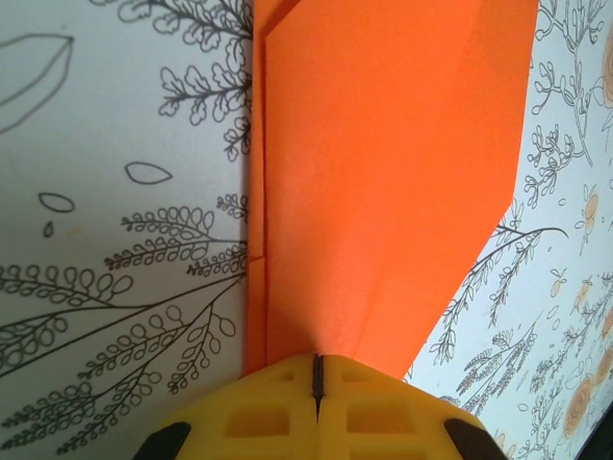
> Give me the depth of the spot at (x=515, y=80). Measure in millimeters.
118 mm.
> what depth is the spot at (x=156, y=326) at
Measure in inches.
2.7 in.
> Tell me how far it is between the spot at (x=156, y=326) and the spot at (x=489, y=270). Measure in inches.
4.4 in.
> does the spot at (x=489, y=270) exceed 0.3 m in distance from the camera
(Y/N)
N.
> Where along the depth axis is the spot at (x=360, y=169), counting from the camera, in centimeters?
8.6 cm.
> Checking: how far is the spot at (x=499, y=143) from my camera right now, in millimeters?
120 mm.
